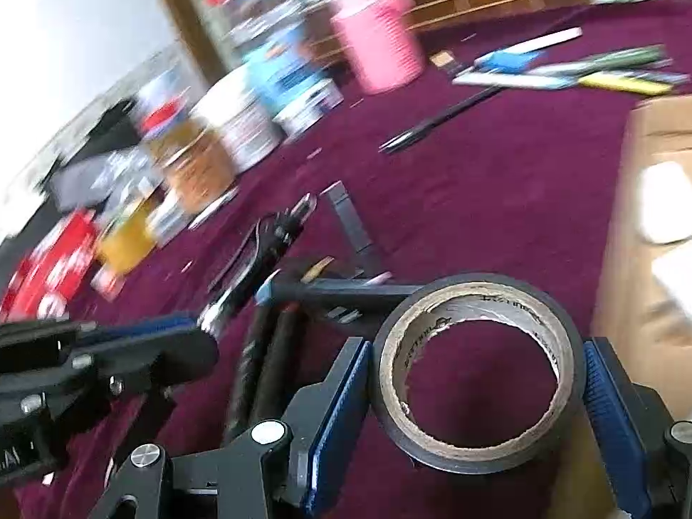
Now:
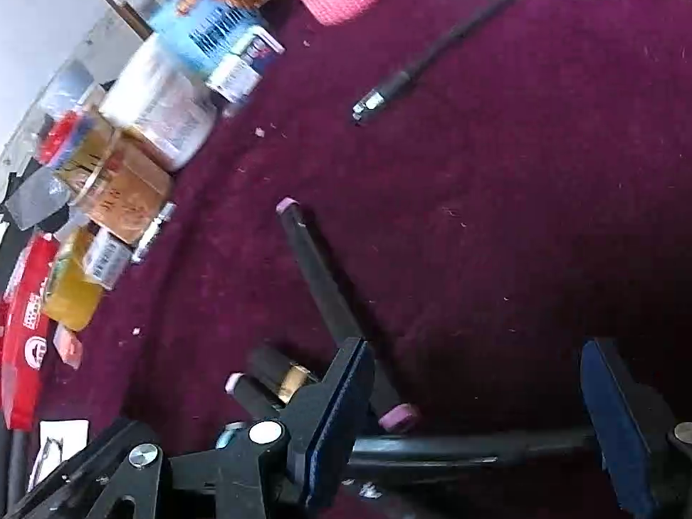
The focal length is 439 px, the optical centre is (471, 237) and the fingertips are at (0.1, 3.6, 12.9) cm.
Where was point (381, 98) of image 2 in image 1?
[403, 140]
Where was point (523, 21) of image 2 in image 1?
[505, 103]
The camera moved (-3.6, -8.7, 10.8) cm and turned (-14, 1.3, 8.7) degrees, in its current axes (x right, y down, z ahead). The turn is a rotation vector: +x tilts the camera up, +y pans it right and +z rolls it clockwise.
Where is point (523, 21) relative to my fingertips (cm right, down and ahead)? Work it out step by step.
Match in image 1: (505, 103)
Lens distortion: too large to triangulate
Depth by eye: about 25.5 cm
Right of the camera: about 3.3 cm
Down from the camera: about -13.8 cm
Offset = (right, down, depth) - fingertips = (3.3, -13.8, 25.5) - (0.1, 3.6, 12.9) = (3.2, -17.4, 12.6) cm
Between the fingers? no
